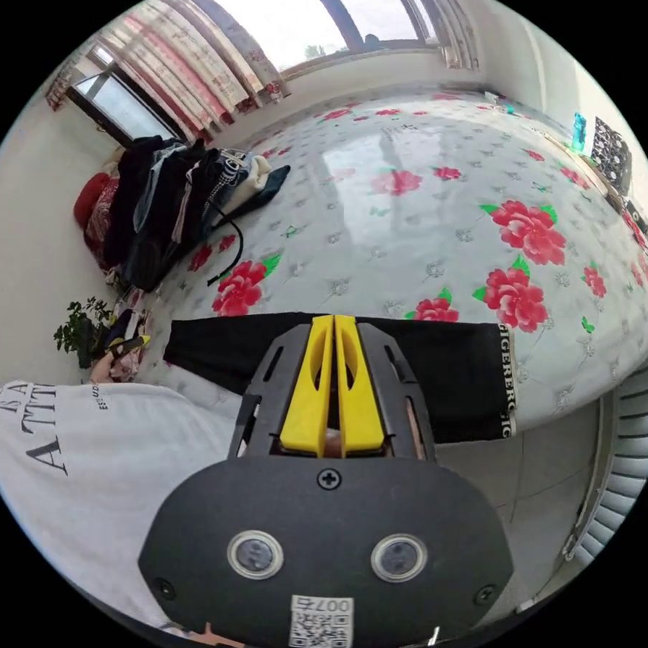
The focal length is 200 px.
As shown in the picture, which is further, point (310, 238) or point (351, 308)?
point (310, 238)

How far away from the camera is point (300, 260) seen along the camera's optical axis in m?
0.505

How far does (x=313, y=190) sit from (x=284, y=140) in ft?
2.889

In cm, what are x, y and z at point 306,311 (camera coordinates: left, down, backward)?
(3.8, -2.7, -44.1)

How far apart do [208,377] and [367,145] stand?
3.330 ft

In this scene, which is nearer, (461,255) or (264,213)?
(461,255)

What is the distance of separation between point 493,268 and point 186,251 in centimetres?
120.2

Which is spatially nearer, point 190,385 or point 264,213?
point 190,385

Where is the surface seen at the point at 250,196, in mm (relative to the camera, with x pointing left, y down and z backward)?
(294, -508, -685)

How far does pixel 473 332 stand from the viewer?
27.3 cm

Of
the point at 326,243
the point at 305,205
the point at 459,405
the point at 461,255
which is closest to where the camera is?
the point at 459,405

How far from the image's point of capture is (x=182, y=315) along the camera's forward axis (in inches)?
26.09

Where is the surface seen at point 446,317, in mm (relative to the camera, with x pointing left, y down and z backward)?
(-221, -11, -329)

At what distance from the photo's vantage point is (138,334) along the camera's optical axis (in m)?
0.741

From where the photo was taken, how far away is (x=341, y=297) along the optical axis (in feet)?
1.384

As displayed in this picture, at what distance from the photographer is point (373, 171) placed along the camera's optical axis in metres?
0.548

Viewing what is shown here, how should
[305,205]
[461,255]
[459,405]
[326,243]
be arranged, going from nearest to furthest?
[459,405]
[461,255]
[326,243]
[305,205]

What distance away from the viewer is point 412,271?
15.12 inches

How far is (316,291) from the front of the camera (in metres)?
0.451

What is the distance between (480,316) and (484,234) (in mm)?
208

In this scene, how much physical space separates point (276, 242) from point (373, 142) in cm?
62.6

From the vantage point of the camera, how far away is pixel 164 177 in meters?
0.456

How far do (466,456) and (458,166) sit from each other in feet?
2.510
